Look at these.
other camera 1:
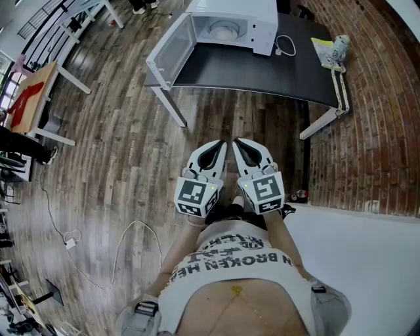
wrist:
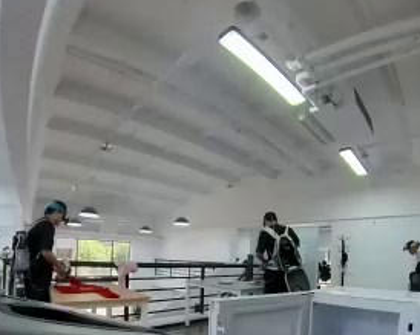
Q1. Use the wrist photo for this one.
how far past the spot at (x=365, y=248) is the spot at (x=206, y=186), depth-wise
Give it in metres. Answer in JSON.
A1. {"estimate_m": 2.11}

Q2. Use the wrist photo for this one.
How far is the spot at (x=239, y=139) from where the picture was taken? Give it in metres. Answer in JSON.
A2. {"estimate_m": 4.86}

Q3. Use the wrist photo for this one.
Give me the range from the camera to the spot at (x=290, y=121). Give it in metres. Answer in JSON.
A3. {"estimate_m": 4.05}

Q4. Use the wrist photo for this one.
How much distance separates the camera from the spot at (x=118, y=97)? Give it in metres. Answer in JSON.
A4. {"estimate_m": 3.71}

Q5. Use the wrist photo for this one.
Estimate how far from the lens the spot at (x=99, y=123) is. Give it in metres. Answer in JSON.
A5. {"estimate_m": 4.25}

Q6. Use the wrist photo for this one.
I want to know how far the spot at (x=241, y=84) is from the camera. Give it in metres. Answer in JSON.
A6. {"estimate_m": 3.34}

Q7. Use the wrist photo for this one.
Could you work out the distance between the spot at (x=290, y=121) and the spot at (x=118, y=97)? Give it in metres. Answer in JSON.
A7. {"estimate_m": 2.82}

